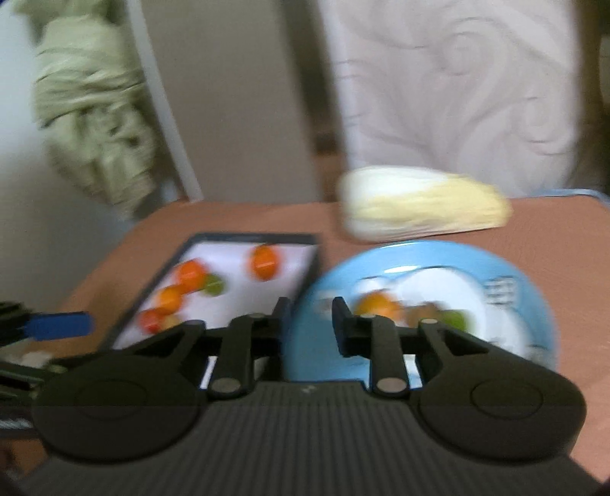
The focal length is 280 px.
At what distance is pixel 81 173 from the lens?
1.255 ft

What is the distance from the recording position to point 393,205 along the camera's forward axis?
27.3cm

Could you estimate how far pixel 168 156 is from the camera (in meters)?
0.52

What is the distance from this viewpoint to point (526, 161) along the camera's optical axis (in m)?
0.37

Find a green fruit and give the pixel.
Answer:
(456, 319)

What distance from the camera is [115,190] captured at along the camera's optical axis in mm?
465

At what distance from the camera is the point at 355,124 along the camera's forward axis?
17.17 inches

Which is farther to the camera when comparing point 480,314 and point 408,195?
point 408,195

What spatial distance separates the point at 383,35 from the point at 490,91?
0.604 ft

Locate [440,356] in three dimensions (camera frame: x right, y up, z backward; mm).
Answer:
(35, -32, -65)

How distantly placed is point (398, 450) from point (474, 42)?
466mm

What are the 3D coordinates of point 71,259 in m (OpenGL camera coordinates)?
(-0.548, -0.058, -0.480)

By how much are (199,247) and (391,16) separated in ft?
1.39

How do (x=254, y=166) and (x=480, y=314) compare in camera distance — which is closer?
(x=480, y=314)

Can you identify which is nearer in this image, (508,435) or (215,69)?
(508,435)

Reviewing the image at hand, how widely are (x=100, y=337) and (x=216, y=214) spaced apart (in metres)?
0.28

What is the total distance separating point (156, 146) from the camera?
1.634 ft

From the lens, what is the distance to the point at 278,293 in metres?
0.28
